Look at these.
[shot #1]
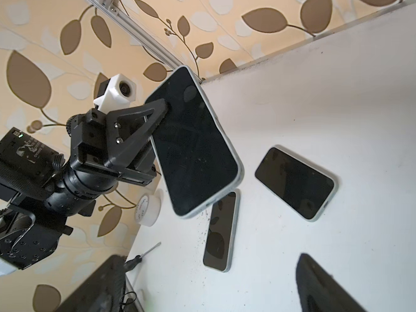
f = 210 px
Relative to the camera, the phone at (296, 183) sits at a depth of 14 inches.
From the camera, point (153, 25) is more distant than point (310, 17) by 10 inches.
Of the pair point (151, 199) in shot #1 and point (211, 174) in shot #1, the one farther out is point (151, 199) in shot #1.
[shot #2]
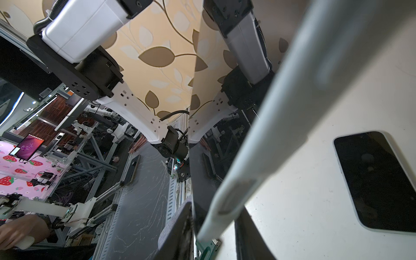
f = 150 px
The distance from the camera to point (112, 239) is 23 inches.
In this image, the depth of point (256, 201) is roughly 13 inches.
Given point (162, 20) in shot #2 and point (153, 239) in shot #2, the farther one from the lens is point (162, 20) in shot #2.
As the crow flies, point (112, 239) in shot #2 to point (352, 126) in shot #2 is 34 inches.
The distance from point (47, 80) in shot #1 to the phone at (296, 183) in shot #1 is 30 inches.
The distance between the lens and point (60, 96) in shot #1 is 26 inches.
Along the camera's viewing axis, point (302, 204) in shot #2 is 11 inches out.
